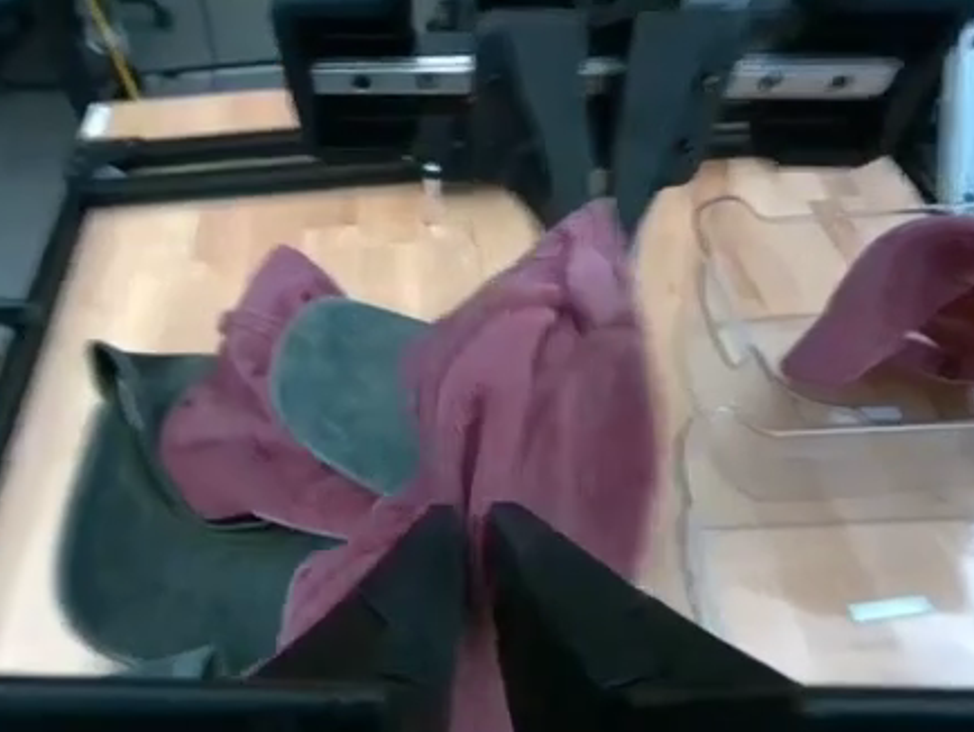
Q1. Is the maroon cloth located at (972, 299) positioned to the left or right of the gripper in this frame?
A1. right

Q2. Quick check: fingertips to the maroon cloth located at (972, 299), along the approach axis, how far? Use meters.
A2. 0.284 m

